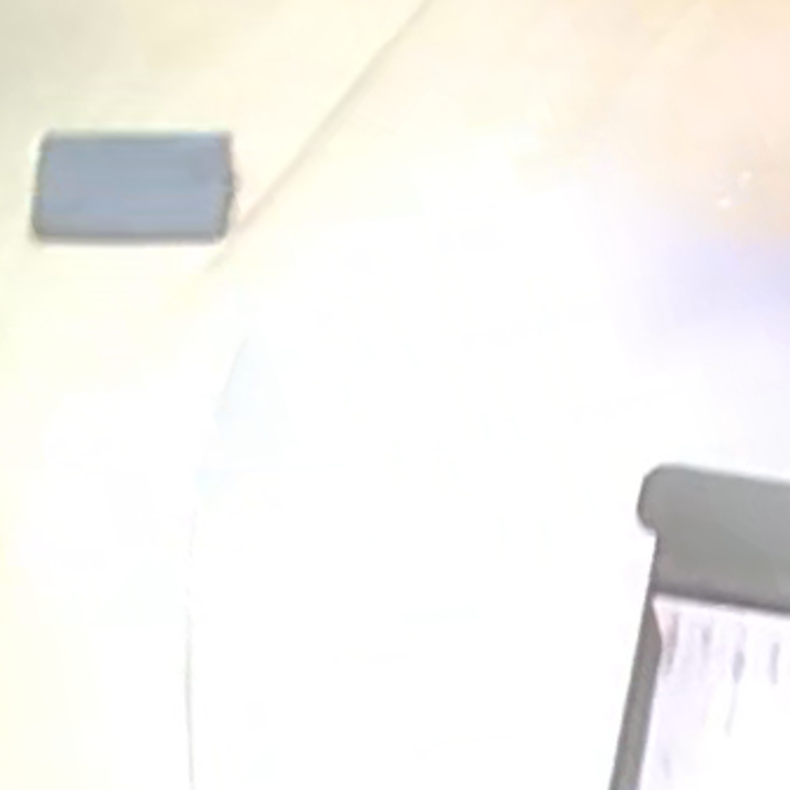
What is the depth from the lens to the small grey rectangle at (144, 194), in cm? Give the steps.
Edge pixels: (33, 190), (234, 189)
Real size across the view ~ 7.4 cm
Size in pixels = sqrt((234 - 33)**2 + (190 - 189)**2) = 201 px
Focal length ~ 1490 px
Depth = focal length * real size / size in pixels = 1490 * 7.4 / 201 = 54.9 cm
